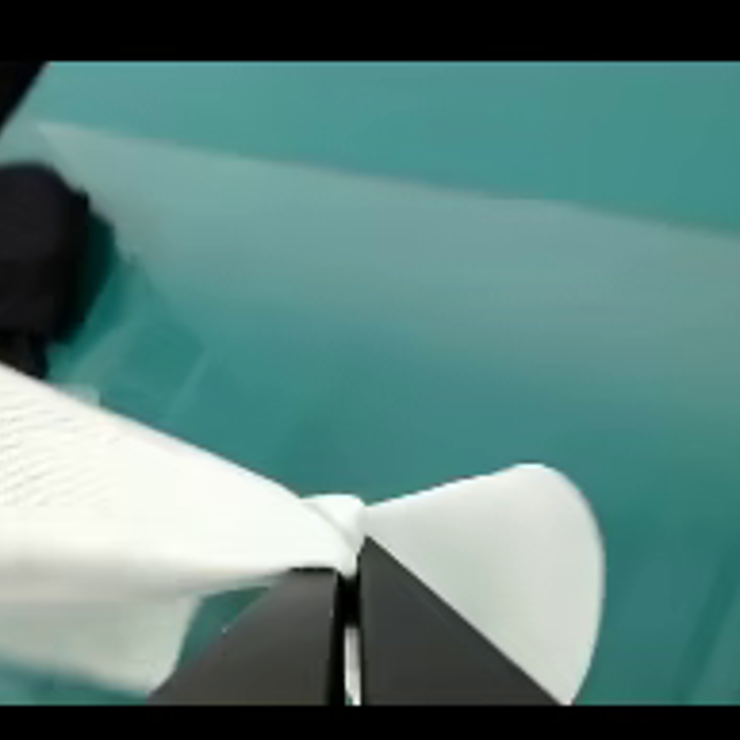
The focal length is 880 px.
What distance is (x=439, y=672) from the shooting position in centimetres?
11.1

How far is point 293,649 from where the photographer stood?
0.115 m

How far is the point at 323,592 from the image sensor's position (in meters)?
0.137

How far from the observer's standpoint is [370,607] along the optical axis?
13.3 centimetres

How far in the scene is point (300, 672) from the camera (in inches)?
4.27

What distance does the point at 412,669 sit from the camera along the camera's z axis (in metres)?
0.114

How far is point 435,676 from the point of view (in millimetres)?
111
